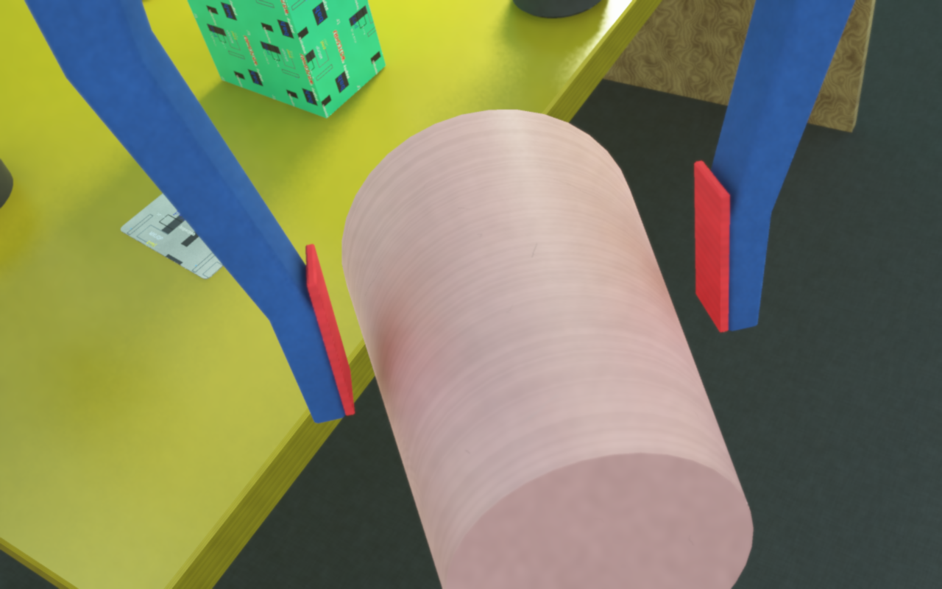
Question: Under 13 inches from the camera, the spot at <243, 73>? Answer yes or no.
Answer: No

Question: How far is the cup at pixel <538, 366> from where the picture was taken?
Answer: 6.2 inches

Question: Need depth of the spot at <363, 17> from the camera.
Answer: 25.2 inches

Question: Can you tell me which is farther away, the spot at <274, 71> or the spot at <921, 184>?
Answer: The spot at <921, 184>

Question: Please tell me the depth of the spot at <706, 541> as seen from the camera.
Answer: 6.2 inches

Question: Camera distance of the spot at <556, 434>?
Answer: 5.7 inches

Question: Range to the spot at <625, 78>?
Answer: 66.5 inches

